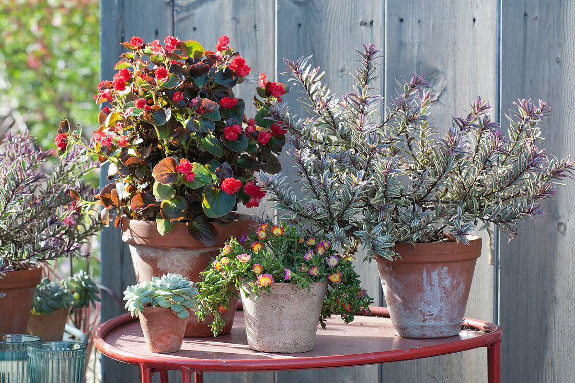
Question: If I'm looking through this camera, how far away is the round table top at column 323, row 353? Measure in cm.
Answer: ~118 centimetres

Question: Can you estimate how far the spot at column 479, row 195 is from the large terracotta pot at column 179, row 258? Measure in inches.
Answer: ~20 inches

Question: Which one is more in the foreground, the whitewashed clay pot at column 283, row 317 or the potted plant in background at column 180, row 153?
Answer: the whitewashed clay pot

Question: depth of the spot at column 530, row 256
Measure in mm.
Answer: ~1568 millimetres

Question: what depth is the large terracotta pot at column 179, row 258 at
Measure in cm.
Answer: ~131 centimetres

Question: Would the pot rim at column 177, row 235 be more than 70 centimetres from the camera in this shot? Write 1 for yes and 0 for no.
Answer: 1

